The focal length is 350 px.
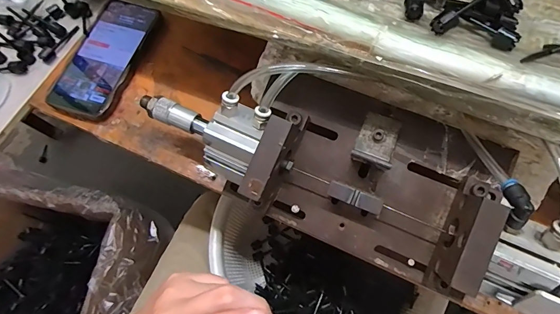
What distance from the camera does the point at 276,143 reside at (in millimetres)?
285

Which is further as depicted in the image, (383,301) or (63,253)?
(63,253)

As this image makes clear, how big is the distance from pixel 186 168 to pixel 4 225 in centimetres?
61.5

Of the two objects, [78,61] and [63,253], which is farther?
[63,253]

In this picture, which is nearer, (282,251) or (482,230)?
(482,230)

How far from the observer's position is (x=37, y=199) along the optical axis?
0.683 metres

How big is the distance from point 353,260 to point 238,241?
20.1cm

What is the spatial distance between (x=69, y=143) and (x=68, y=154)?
39 mm

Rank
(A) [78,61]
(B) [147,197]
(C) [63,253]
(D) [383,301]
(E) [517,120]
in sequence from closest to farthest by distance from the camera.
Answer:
(E) [517,120]
(A) [78,61]
(D) [383,301]
(C) [63,253]
(B) [147,197]

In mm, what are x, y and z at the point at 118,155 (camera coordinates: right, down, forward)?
(-611, -7, 1383)

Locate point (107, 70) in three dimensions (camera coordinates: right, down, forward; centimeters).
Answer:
(-20.5, -10.4, 43.1)

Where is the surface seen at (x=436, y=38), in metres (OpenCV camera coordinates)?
(0.120, -0.091, 0.260)

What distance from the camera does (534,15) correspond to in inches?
10.76

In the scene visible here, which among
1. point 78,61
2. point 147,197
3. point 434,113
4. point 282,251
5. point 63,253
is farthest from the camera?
point 147,197

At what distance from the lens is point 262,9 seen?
0.924ft

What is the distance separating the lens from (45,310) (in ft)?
2.394

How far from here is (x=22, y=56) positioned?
45.5 centimetres

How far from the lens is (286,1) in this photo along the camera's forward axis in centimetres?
27.3

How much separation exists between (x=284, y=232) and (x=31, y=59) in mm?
449

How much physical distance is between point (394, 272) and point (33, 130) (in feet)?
4.412

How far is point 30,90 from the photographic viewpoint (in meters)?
0.460

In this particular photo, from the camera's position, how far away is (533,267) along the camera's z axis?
248 mm

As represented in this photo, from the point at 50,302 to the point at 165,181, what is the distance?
0.829 meters
